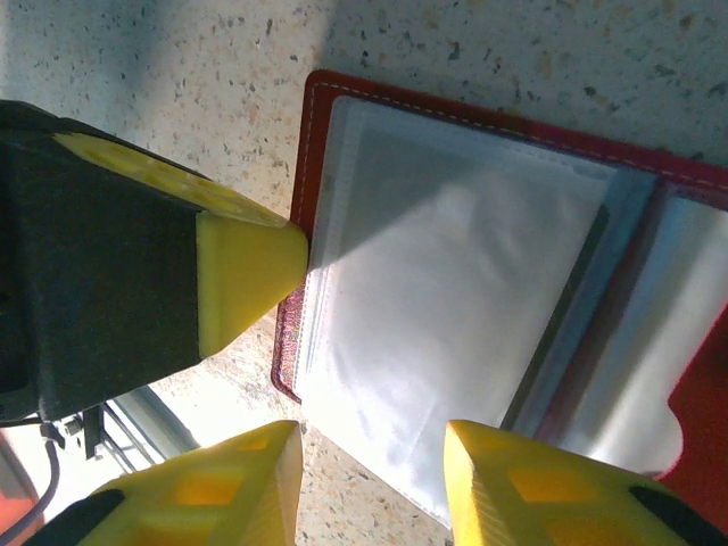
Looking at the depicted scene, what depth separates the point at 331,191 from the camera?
0.398 ft

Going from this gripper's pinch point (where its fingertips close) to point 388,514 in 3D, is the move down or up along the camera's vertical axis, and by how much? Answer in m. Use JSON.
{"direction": "down", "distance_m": 0.045}

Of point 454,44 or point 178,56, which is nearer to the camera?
point 454,44

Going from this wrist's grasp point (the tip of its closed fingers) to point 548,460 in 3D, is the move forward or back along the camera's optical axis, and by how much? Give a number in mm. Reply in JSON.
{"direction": "back", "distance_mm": 22}

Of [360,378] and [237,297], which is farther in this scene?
[360,378]

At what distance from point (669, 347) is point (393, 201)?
65mm

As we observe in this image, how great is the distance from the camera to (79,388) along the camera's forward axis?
0.093 m

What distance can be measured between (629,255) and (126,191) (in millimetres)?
96

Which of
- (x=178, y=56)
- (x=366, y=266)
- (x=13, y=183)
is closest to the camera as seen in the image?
(x=13, y=183)

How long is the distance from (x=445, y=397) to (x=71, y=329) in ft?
0.275

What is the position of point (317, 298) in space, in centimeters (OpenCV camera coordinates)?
(-1.4, 0.6, 13.2)

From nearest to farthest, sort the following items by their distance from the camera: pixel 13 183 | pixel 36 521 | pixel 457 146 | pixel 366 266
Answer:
pixel 13 183, pixel 457 146, pixel 366 266, pixel 36 521

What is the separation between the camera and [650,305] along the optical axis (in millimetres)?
83

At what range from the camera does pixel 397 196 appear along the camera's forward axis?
10.8cm

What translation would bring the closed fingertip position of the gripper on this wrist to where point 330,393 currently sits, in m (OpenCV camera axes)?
(-0.012, 0.001, 0.044)

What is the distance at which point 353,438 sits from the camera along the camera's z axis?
13.5cm

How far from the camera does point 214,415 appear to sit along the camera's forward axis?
8.03 inches

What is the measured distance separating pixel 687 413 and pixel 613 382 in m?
0.013

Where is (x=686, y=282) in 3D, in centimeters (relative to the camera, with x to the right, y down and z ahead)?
(5.8, 0.1, 8.0)

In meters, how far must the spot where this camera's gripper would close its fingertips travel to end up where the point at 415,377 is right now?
0.027

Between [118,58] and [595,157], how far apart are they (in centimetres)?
18.0

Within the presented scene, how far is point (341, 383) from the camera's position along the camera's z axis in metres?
0.133

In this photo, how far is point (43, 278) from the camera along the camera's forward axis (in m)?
0.083

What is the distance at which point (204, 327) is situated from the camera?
0.329 ft

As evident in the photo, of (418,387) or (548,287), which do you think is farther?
(418,387)

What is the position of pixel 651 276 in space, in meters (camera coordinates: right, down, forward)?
(0.054, 0.000, 0.083)

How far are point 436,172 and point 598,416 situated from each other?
62 mm
